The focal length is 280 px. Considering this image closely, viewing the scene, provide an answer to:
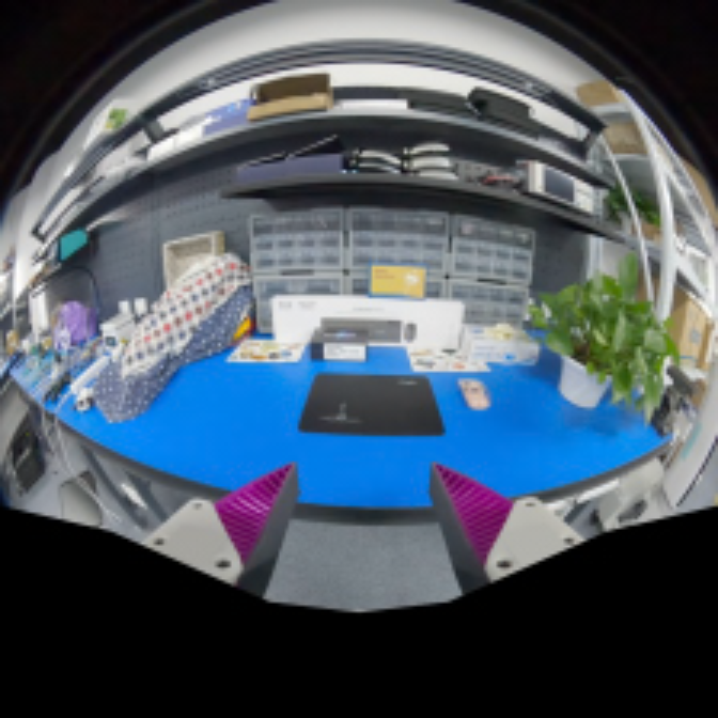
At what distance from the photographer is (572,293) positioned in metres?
0.487

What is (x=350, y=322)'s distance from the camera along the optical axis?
30.33 inches

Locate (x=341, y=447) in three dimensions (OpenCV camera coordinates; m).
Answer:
(-0.030, 0.147, 0.448)

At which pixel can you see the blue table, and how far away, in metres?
(225,434), 0.462 metres

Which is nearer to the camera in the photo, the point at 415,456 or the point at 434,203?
the point at 415,456

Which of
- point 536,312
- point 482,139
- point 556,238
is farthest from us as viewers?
point 556,238

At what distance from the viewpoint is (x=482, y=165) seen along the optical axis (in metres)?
0.706

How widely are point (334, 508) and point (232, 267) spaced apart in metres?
0.773

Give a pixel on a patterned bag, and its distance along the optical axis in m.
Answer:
(177, 328), 0.651 m

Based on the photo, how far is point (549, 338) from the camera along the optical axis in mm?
513

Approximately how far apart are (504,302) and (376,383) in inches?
19.74

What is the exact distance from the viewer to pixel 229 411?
523 mm

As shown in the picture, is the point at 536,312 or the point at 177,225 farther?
the point at 177,225

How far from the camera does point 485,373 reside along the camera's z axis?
670mm

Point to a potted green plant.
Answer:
(604, 331)

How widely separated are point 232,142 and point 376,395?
3.029 feet

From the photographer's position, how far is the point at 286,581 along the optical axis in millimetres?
816

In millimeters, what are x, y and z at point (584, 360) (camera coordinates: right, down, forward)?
(551, 6, 518)

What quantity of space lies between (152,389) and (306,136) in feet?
2.973

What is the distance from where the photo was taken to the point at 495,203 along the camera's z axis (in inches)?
27.69
